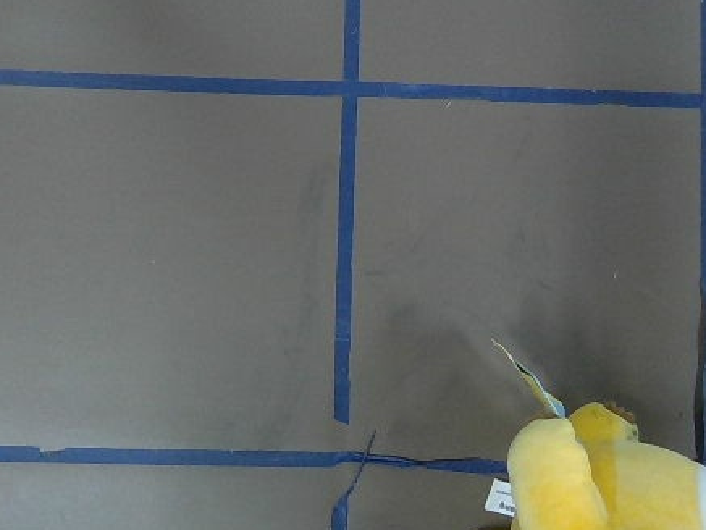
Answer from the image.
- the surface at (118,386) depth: 461 mm
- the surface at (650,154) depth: 494 mm
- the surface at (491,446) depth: 472 mm
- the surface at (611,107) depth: 495 mm
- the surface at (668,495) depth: 365 mm
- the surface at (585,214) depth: 488 mm
